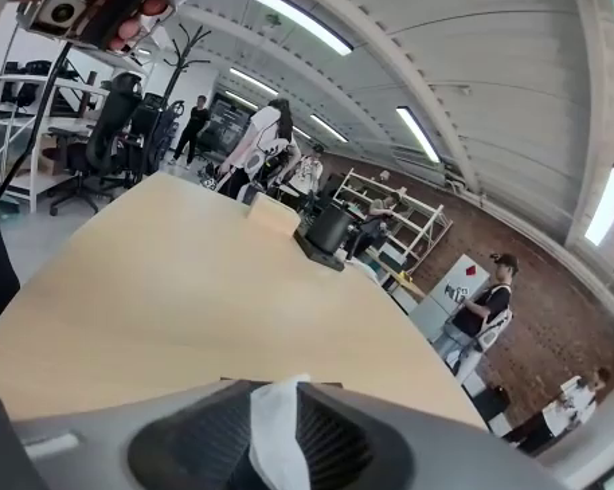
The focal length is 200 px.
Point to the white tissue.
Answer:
[281, 457]

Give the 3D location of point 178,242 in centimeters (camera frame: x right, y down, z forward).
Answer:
(-23.1, -1.2, 32.3)

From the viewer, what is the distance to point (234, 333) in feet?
0.739

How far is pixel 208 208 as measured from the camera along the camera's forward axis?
0.551 meters

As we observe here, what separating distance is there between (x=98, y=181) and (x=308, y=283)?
8.379 ft

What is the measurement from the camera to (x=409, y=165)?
4.394 metres

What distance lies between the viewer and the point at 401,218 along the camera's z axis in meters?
3.942

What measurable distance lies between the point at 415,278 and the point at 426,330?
1.215 m

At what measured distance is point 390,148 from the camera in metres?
4.588

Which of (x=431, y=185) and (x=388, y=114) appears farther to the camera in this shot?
(x=431, y=185)

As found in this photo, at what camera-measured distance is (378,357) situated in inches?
14.81

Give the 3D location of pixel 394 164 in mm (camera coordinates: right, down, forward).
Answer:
(2212, -2062, 5022)

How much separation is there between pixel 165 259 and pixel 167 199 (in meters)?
0.277

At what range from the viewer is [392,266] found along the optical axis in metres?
2.114

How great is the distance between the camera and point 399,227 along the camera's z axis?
4.392 meters

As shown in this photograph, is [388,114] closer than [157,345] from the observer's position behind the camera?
No

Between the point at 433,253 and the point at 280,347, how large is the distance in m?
4.402

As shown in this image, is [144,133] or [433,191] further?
[433,191]
